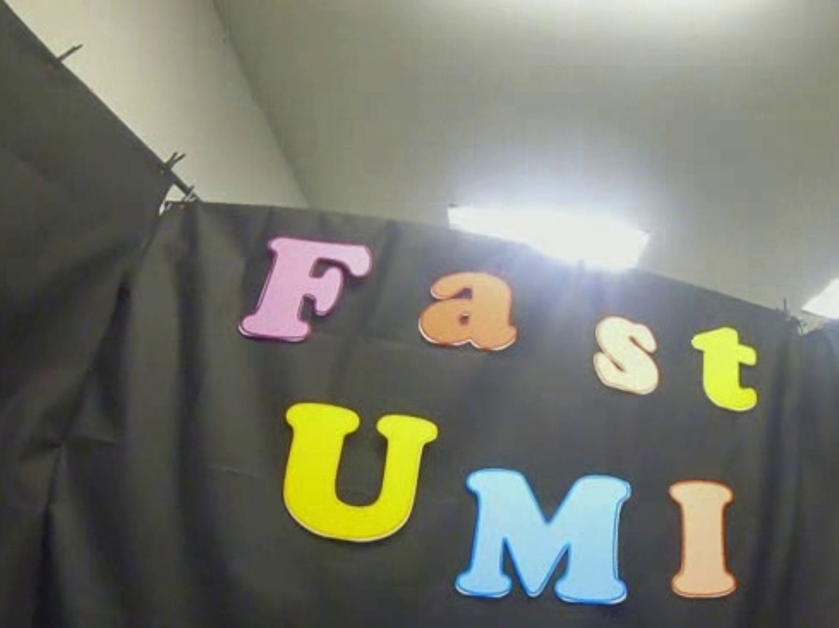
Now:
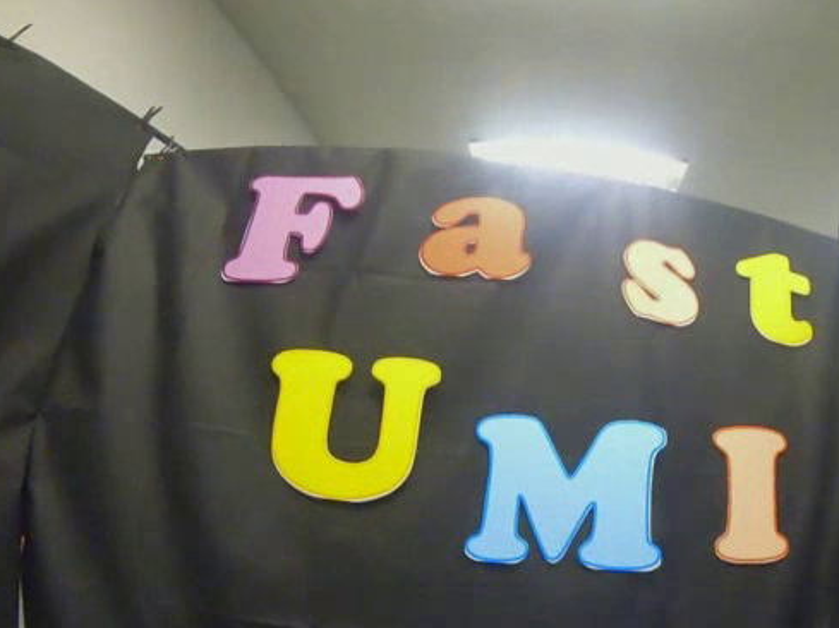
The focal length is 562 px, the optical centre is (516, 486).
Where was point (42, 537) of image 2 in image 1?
[61, 559]
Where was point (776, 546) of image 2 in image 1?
[724, 583]
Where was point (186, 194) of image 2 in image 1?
[206, 246]
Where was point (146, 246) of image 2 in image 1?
[170, 293]
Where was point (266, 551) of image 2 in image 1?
[277, 582]
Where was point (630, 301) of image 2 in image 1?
[600, 371]
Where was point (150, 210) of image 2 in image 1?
[172, 257]
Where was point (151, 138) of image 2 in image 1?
[172, 184]
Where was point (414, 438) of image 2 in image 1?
[412, 487]
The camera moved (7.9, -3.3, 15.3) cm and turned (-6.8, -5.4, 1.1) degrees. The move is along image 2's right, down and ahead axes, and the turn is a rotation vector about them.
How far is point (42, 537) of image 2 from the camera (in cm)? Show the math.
Same point in image 1: (61, 559)
Lens distortion: too large to triangulate
Estimated depth ~ 76.7 cm
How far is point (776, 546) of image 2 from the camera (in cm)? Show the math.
Same point in image 1: (724, 583)
Lens distortion: too large to triangulate
Estimated depth ~ 98.1 cm
